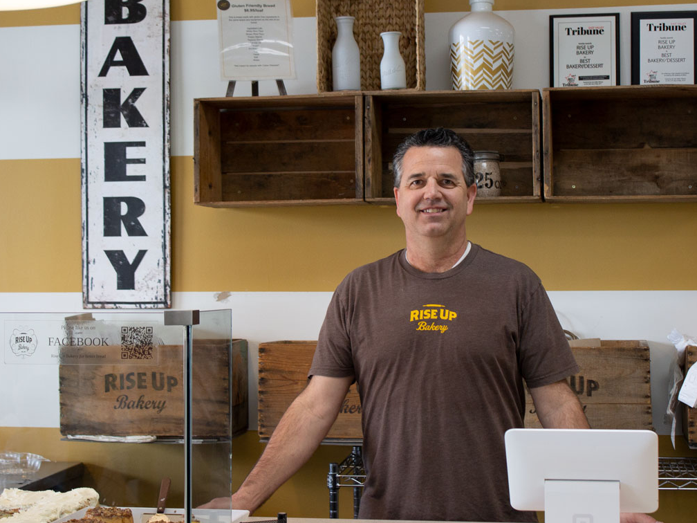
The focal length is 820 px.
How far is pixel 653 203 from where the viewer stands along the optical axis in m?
2.86

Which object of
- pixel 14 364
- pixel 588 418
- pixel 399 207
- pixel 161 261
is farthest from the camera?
pixel 161 261

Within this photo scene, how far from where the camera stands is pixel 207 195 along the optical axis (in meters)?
2.90

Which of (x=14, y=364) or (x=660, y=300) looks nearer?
(x=14, y=364)

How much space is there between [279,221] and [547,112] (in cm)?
105

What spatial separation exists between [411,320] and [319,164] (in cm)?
120

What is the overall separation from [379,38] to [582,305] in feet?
3.96

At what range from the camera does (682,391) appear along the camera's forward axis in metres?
2.60

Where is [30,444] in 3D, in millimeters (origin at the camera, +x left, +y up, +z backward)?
(513, -295, -1317)

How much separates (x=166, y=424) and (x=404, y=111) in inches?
77.5

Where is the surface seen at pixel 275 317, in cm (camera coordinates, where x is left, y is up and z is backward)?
(27, -21, -305)

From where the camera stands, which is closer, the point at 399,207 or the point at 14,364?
the point at 14,364

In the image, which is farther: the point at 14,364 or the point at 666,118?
the point at 666,118

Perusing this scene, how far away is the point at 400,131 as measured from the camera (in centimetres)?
297

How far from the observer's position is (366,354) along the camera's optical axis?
2.00m

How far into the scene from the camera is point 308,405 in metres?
2.04

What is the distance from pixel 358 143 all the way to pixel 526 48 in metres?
0.75

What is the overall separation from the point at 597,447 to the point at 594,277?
1661 millimetres

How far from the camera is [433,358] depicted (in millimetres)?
1938

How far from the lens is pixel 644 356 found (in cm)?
261

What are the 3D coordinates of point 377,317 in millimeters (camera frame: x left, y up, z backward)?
(-71, -140, -2017)

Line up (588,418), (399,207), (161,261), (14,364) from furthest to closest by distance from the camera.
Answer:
(161,261)
(588,418)
(399,207)
(14,364)

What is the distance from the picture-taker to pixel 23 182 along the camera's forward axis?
10.5 ft
